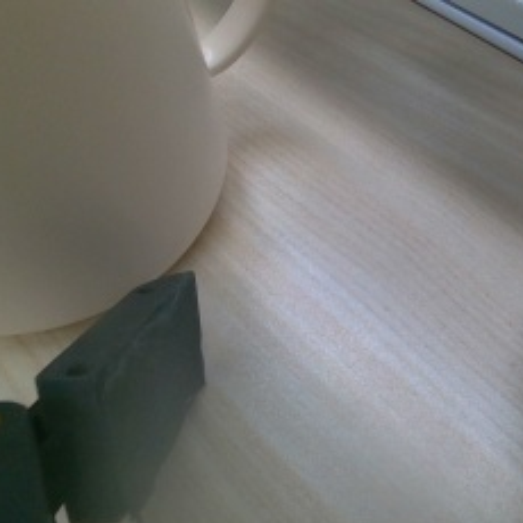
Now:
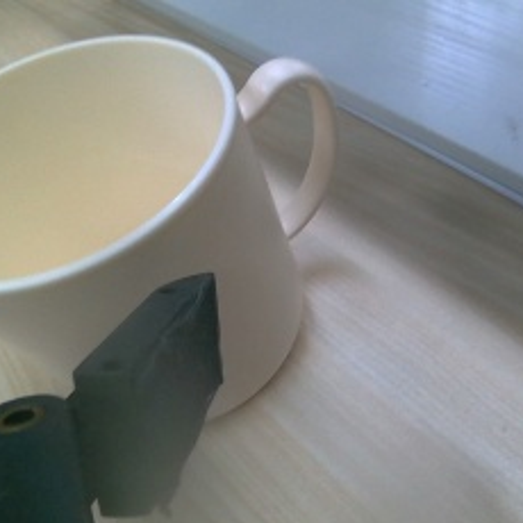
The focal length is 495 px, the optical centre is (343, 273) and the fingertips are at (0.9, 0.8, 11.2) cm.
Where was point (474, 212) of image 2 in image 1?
[481, 79]
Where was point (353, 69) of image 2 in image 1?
out of view
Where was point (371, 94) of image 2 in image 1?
out of view
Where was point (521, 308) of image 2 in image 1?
out of view
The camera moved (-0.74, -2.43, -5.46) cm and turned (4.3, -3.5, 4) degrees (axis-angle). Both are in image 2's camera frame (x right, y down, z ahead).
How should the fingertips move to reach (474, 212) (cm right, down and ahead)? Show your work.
Same point in image 1: (481, 79)
Lens distortion: small
With the camera's turn undone = (481, 79) rotated by (-4.3, 3.5, -4) degrees = (497, 108)
Disparity in y = 108 - 212 = -104 px
Pixels from centre = 108 - 273 = -165 px
Depth = (focal length * move down - pixels from centre * move ahead) / disparity = (495 * (-2.43) - (-165) * (-5.46)) / (-104) = (-1202.85 - 900.9) / (-104) = -2103.75 / (-104) = 20.2 cm
Right of the camera = (x - centre x) * depth / focal length = (474 - 343) * 20.2 / 495 = 5.3 cm
Down from the camera = (y - centre y) * depth / focal length = (212 - 273) * 20.2 / 495 = -2.5 cm
Offset = (right, down, depth) - fingertips = (5.3, -2.5, 20.2) - (0.9, 0.8, 11.2) = (4.4, -3.3, 9.0) cm
Between the fingers? no
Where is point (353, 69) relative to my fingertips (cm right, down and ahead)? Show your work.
Same point in image 1: out of view, so can't triangulate
Depth: about 23.8 cm
Right of the camera = (x - centre x) * depth / focal length = (353 - 343) * 23.8 / 495 = 0.5 cm
Down from the camera = (y - centre y) * depth / focal length = (69 - 273) * 23.8 / 495 = -9.8 cm
Offset = (right, down, depth) - fingertips = (0.5, -9.8, 23.8) - (0.9, 0.8, 11.2) = (-0.4, -10.6, 12.6) cm
Between the fingers? no
